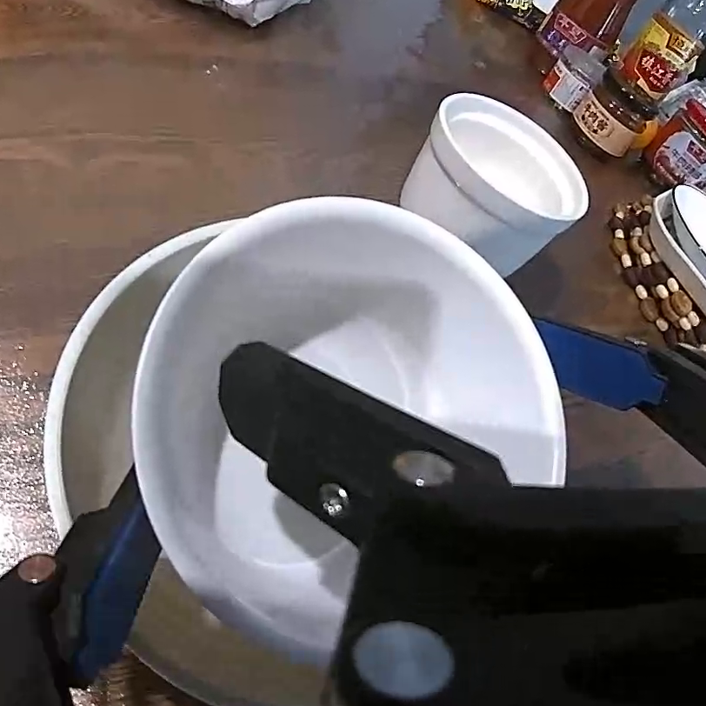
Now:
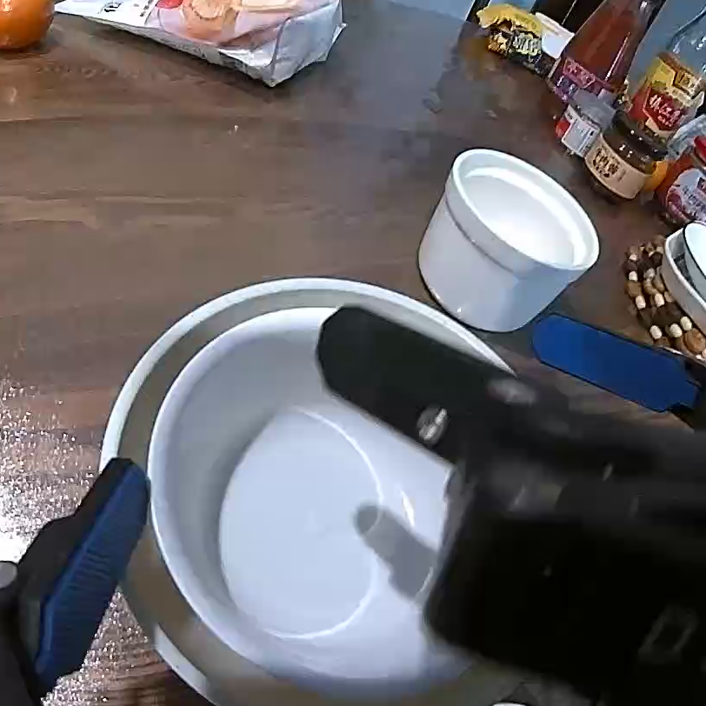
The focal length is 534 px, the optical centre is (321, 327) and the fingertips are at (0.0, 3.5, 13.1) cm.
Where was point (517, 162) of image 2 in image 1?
[506, 108]
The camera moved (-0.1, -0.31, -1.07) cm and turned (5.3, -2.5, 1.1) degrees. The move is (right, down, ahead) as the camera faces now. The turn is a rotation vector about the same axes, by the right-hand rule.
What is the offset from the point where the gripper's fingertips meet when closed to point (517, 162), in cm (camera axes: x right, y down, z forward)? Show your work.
Match in image 1: (506, 108)
Lens distortion: too large to triangulate
Estimated depth ≈ 26.5 cm
Right of the camera ≈ 10.6 cm
Down from the camera ≈ -8.9 cm
From the fingertips = (right, down, depth) - fingertips = (10.6, -8.9, 26.5) - (0.0, 3.5, 13.1) = (10.6, -12.4, 13.4) cm
Would the fingertips close on that exact spot? no
